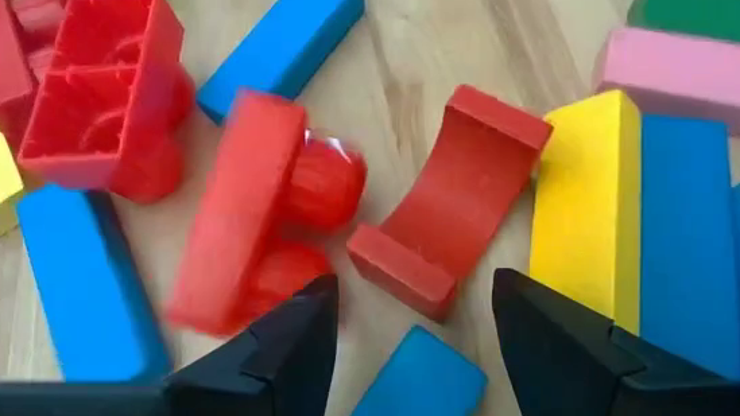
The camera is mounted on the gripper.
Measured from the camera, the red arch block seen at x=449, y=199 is 128 mm away.
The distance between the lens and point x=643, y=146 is 126 mm.
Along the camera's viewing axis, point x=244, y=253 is 111 mm out.
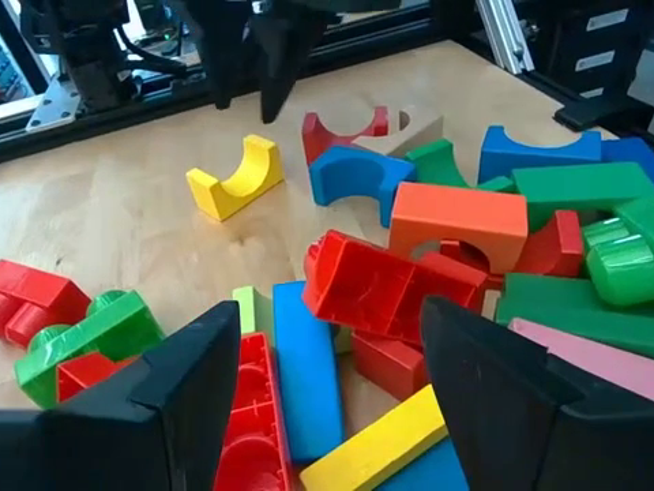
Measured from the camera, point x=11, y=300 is 228 mm away.
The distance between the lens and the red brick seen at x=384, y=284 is 169 mm.
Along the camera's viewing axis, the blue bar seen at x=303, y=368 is 177 mm out.
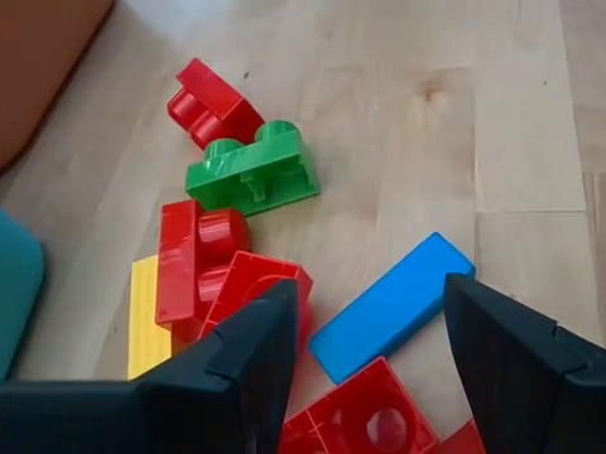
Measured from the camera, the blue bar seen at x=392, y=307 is 166 mm away.
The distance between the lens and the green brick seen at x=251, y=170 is 207 mm.
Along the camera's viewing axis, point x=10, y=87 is 313 mm out.
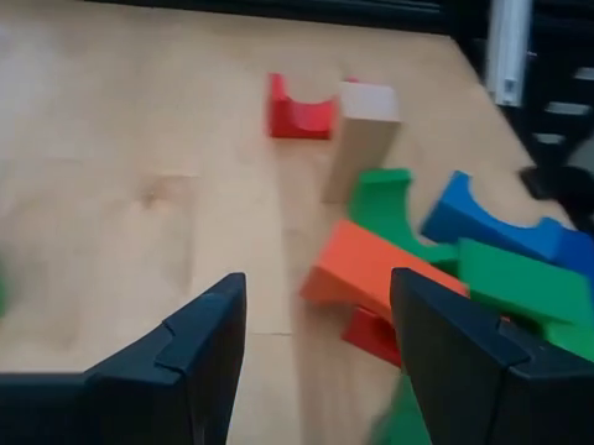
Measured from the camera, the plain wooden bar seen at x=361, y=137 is 200 mm away.
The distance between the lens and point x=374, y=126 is 195 mm.
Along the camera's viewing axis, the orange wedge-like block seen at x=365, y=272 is 161 mm out.
